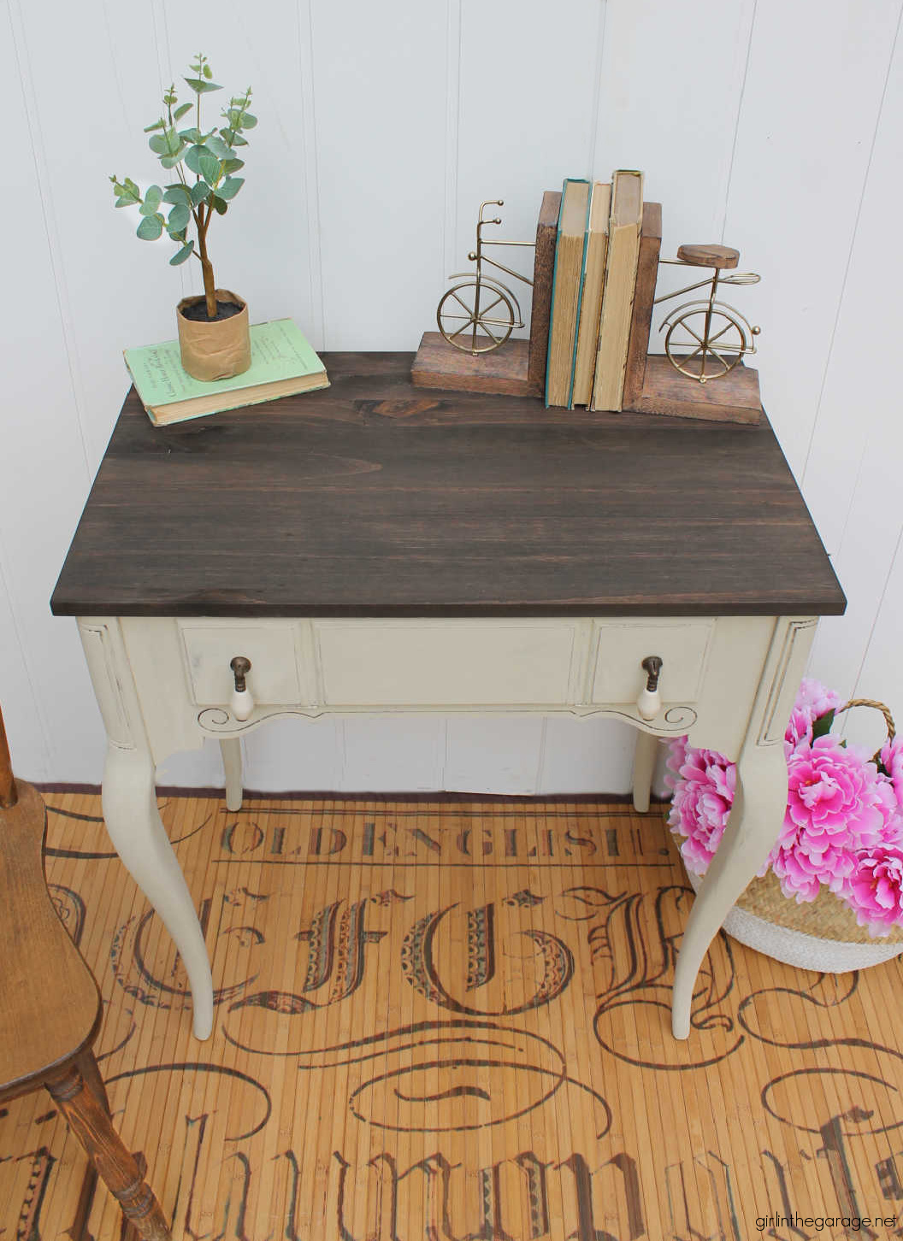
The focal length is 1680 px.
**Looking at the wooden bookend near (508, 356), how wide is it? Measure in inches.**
4.6 inches

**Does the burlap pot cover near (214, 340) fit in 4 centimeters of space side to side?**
no

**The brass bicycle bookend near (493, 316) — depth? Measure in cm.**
168.2 centimeters

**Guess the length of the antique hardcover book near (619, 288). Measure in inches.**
8.5 inches

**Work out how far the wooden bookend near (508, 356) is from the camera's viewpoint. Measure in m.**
1.636 meters

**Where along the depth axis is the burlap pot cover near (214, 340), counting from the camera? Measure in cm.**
155.2 centimeters

